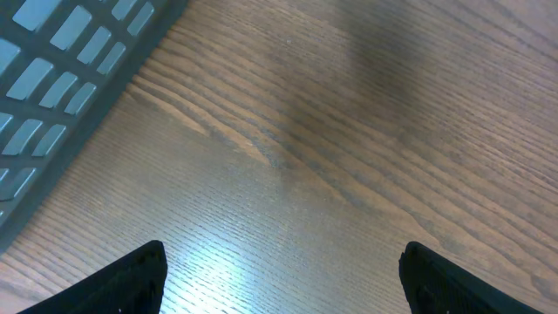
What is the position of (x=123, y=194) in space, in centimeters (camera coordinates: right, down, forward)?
(-13.9, 3.3, 24.7)

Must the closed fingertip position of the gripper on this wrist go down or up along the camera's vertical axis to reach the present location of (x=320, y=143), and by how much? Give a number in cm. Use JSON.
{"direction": "up", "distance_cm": 4.6}

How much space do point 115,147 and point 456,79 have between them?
1.030ft

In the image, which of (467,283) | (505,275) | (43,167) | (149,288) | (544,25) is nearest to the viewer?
(467,283)

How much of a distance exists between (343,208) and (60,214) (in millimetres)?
248

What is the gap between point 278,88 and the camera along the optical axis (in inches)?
10.09

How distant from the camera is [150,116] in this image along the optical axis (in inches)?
10.02

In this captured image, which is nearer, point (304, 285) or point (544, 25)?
point (304, 285)

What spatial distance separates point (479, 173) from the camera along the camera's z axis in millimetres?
247

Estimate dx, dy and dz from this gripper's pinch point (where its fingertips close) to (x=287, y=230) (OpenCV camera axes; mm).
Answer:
(6, 29, 148)

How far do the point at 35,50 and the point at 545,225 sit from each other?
386 millimetres

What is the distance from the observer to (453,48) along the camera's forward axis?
25.9 cm

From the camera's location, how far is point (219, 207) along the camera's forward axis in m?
0.246

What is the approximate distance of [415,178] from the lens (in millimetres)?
247

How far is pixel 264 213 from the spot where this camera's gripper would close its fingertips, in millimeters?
151

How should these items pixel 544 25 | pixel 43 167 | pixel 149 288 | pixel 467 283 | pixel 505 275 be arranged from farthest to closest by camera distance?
1. pixel 544 25
2. pixel 505 275
3. pixel 43 167
4. pixel 149 288
5. pixel 467 283

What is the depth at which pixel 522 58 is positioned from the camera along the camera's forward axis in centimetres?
25.7

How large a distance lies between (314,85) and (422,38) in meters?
0.110

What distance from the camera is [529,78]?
25.5 centimetres

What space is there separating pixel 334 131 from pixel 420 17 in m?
0.137

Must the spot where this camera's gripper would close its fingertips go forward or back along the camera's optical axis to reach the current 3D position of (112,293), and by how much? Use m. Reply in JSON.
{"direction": "back", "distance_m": 0.027}

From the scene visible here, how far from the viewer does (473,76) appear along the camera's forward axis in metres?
0.256

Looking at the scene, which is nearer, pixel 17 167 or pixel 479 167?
pixel 17 167

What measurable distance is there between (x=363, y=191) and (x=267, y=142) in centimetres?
9.4

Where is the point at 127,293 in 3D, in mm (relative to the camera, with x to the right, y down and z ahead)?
(-41, 36, 75)

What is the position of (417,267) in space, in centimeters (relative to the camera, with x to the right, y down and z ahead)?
(4.0, 3.2, 8.3)

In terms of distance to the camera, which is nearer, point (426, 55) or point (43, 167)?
point (43, 167)
